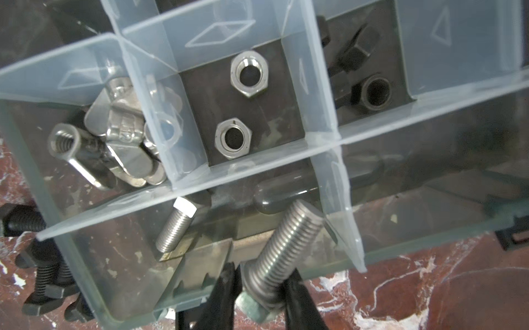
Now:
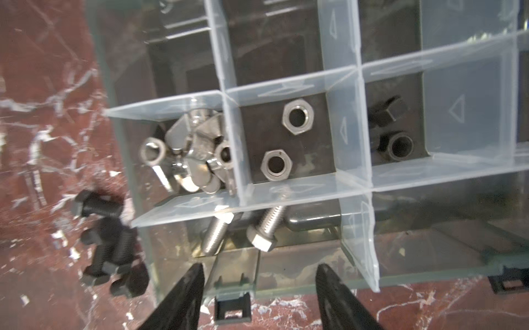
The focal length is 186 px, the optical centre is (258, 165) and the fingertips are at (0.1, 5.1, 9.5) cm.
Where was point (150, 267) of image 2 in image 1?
[84, 286]
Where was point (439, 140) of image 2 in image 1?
[423, 77]
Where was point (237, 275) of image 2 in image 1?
[202, 276]
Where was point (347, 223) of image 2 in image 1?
[325, 196]
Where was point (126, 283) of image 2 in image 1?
[78, 305]
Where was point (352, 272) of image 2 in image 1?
[341, 251]
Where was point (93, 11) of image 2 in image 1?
out of view
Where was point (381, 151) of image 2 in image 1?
[355, 103]
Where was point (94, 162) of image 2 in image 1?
[17, 169]
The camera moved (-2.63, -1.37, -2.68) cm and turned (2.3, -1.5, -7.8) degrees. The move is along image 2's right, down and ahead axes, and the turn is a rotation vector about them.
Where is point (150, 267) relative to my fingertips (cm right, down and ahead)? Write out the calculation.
In image 1: (84, 286)
Lens distortion: small
Corrected for the turn = (84, 286) rotated by (-2.3, 1.5, 7.8) degrees = (74, 269)
Shift in x = 74 - 150 = -76 px
Pixels from centre = 74 - 258 = -184 px
Depth = (focal length × move right - pixels from centre × move ahead) / shift = (186 × (-2.63) - (-184) × (-2.68)) / (-76) = (-489.18 - 493.12) / (-76) = -982.3 / (-76) = 12.9 cm
Right of the camera ≈ -7.5 cm
Down from the camera ≈ 6.6 cm
Offset = (right, down, depth) - fingertips = (-7.5, 6.6, 12.9) - (0.1, 5.1, 9.5) = (-7.6, 1.5, 3.4) cm
Would closing now pinch that exact spot? no
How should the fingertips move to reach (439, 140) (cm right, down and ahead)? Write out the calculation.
In image 1: (423, 77)
Lens distortion: small, but non-square pixels can throw off triangulation
Depth by eye ≈ 13.8 cm
Right of the camera ≈ 13.5 cm
Down from the camera ≈ -1.7 cm
Offset = (right, down, depth) - fingertips = (13.5, -1.7, 13.8) - (0.1, 5.1, 9.5) = (13.4, -6.8, 4.3) cm
Would closing now pinch that exact spot? no
